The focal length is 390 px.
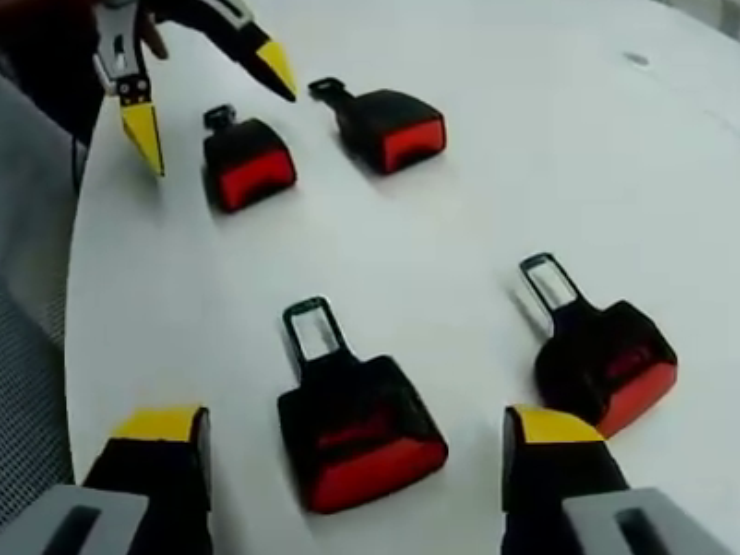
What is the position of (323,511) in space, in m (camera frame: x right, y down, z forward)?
(-0.014, 0.083, 0.119)

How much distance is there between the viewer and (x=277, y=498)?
0.434 feet

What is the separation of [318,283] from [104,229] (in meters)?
0.18

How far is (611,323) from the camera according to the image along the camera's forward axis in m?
0.13

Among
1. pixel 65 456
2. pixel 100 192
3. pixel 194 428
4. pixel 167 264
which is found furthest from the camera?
pixel 100 192

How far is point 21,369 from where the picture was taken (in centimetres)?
15.1

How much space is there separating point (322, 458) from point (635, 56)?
1.945 feet

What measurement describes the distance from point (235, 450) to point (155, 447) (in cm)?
7.0

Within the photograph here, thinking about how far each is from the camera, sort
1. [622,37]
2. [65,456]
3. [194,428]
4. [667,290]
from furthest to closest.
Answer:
[622,37]
[667,290]
[65,456]
[194,428]

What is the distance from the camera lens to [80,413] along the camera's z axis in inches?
5.95

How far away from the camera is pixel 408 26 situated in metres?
0.43

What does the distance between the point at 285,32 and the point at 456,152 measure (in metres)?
0.38

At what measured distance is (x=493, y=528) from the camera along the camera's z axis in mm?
119

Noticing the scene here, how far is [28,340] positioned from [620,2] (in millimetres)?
1071

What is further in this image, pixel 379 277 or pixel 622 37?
pixel 622 37

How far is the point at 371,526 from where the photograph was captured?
0.408 feet

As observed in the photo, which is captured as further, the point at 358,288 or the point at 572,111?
the point at 572,111

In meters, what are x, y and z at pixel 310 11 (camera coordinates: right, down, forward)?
(-0.089, -0.428, 0.521)

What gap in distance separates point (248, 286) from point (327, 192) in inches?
3.22

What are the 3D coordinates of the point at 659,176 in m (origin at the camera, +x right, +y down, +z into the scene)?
(0.229, -0.072, 0.236)

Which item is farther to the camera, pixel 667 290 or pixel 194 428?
pixel 667 290

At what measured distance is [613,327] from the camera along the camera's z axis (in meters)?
0.13

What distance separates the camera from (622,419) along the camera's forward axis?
11.6 centimetres
